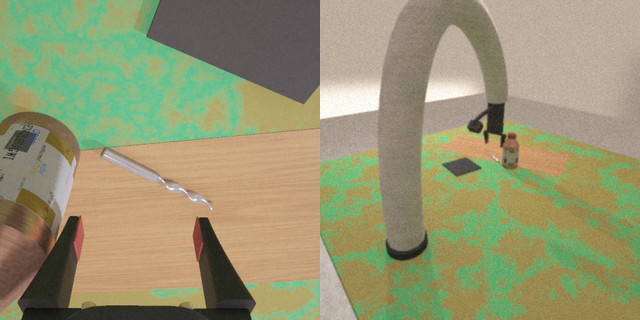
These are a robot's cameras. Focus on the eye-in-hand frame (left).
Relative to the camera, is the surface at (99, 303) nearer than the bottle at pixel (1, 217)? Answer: no
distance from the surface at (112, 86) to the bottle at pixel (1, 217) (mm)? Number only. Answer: 96
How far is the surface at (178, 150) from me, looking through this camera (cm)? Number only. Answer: 20.0
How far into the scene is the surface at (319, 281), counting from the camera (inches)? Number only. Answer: 12.7
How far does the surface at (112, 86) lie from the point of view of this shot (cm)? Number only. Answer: 16.8
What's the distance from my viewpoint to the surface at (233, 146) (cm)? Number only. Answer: 20.0
